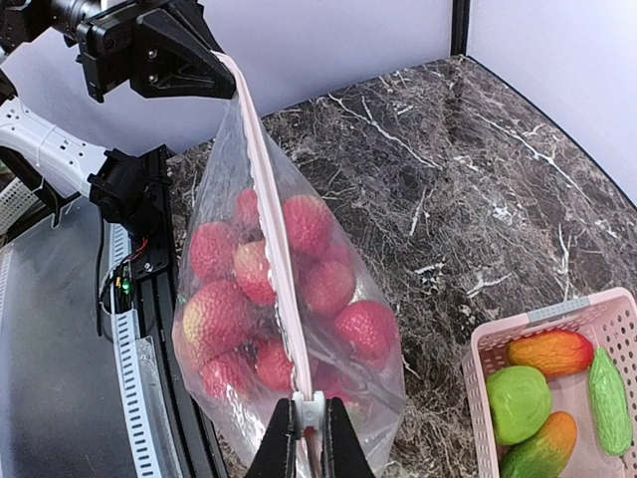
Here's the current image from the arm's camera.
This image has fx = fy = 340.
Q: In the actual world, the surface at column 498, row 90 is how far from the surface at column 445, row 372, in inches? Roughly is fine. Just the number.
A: 22
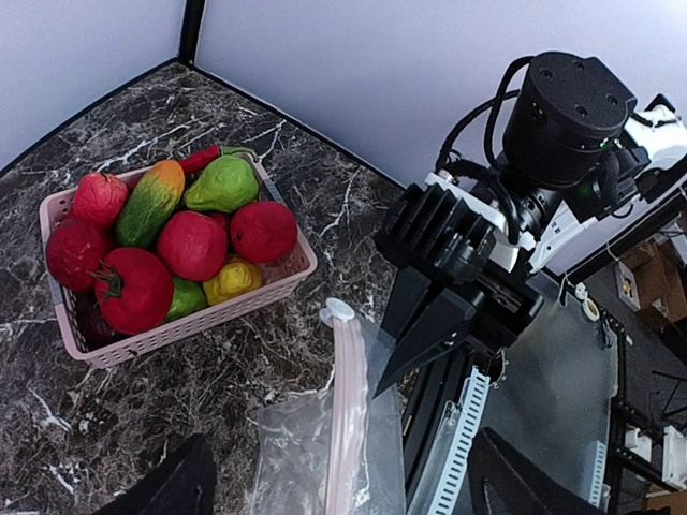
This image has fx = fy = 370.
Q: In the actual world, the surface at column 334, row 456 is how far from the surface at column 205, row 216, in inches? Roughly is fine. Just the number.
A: 13
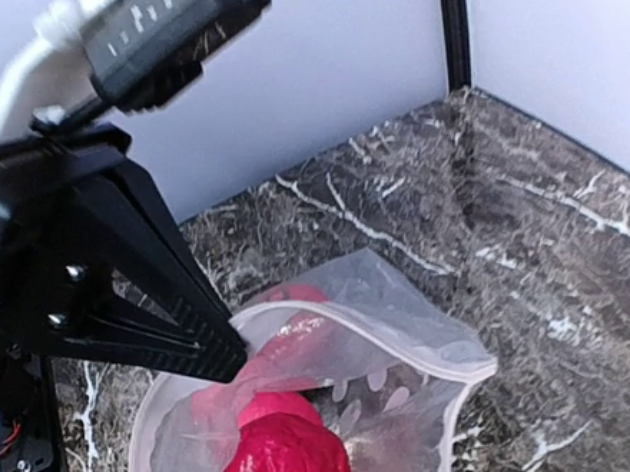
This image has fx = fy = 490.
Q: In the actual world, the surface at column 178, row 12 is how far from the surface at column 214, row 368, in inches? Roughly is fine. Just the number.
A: 4
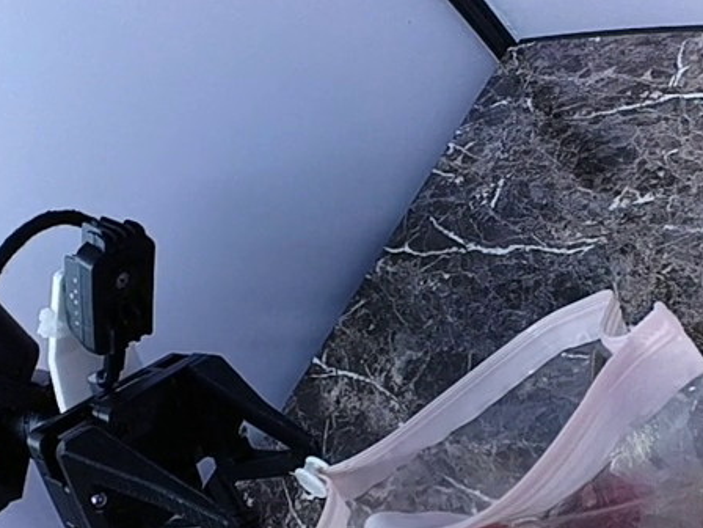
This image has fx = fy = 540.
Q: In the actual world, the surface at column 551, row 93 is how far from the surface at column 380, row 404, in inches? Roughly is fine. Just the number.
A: 16
